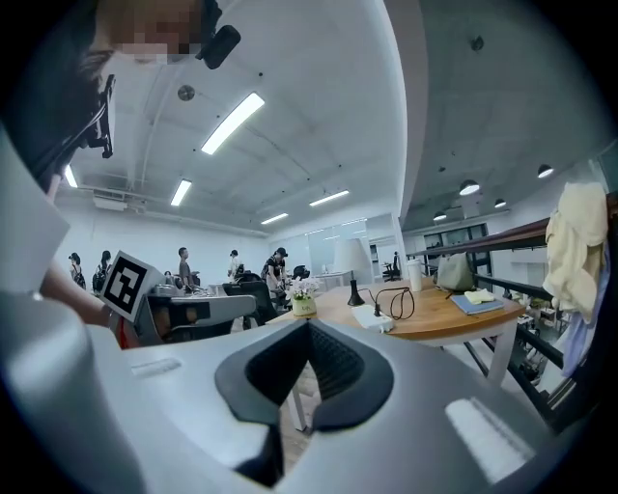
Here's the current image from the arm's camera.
the point at <414, 152> camera depth = 1.4 m
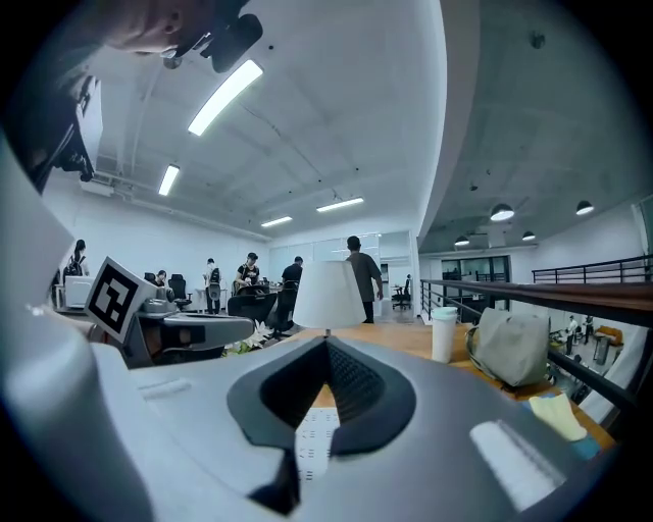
the point at <457, 349> camera depth = 0.5 m
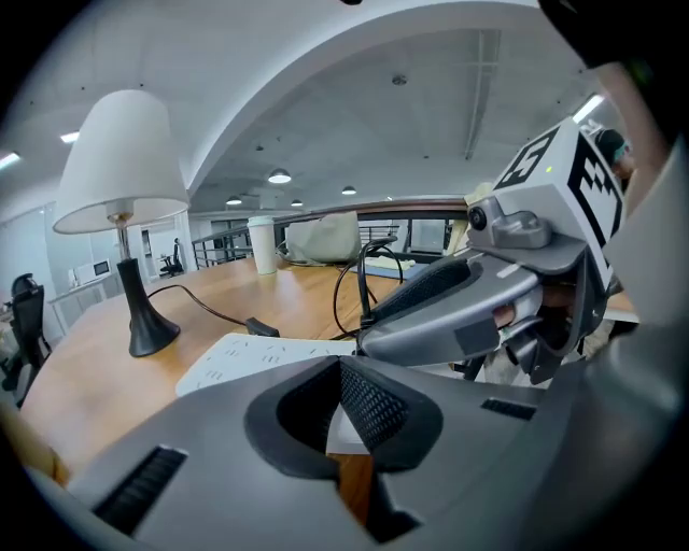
the point at <382, 180> camera depth = 4.9 m
